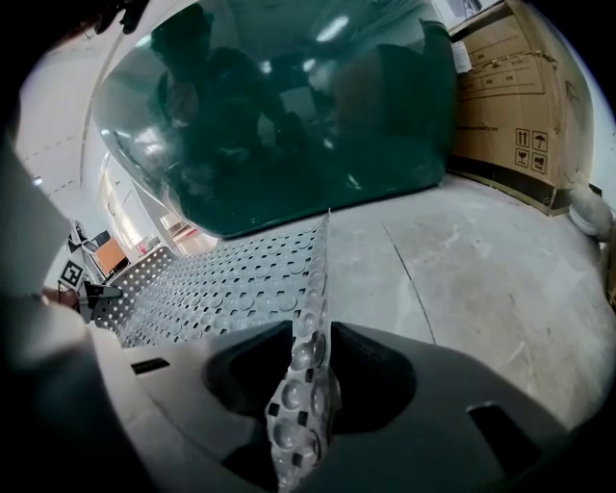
Prompt: Estimate the distance from the camera to the mat at 221,279. Give it in centimeters.
Response: 23.1

Prompt: Estimate the distance from the camera to the spot at 239,306. Give it in centimeters.
Response: 17.0

Prompt: Estimate the distance from the camera to the spot at 439,269. Give it in centimeters.
Response: 13.1

Prompt: Estimate the distance from the camera to the spot at 388,142. Give it in centimeters.
Response: 23.4

Prompt: Estimate the distance from the camera to the spot at 312,350. Give it in centimeters.
Response: 11.2

Prompt: Estimate the distance from the camera to the spot at 359,241. Give it in centimeters.
Response: 21.6

Prompt: Does the spot at 405,251 lie beyond 9 centimetres of the camera?
Response: yes

Prompt: So how far away from us is the spot at 245,284 in this picture? Give it in centimeters.
Response: 20.3

